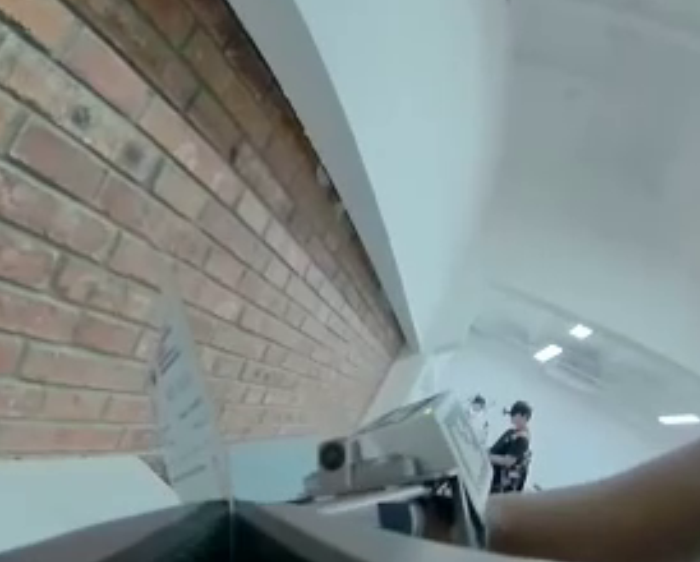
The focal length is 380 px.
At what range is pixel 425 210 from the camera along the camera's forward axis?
4.039 feet

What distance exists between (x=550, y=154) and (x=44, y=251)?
2.830m

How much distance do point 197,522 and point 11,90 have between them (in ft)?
1.349

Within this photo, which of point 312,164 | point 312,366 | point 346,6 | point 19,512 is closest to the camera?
point 19,512

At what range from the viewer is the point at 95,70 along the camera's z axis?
1.089 feet

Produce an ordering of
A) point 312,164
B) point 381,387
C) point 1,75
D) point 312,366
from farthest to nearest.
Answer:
point 381,387 > point 312,366 > point 312,164 > point 1,75

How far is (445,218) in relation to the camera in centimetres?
159.9

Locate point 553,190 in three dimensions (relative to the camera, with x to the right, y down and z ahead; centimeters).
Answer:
(135.7, -60.1, 256.6)

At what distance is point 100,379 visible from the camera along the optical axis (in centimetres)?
46.7

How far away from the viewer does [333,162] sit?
0.741m

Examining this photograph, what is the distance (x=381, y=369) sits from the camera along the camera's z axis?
2365mm

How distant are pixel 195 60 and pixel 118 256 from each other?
0.938ft

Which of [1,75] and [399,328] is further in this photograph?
[399,328]

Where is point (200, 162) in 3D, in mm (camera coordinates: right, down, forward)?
(-210, -179, 524)

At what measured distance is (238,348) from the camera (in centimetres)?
80.1

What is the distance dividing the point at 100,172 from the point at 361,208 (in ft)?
1.984

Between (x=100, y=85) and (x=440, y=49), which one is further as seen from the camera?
(x=440, y=49)

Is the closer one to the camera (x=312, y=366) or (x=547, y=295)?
(x=312, y=366)

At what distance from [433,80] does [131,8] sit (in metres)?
0.732

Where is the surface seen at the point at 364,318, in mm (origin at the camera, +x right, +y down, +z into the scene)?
(59, 150, 1592)

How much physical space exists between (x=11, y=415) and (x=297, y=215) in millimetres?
657

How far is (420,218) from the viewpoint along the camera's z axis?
1.204 metres

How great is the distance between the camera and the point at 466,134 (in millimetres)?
1446
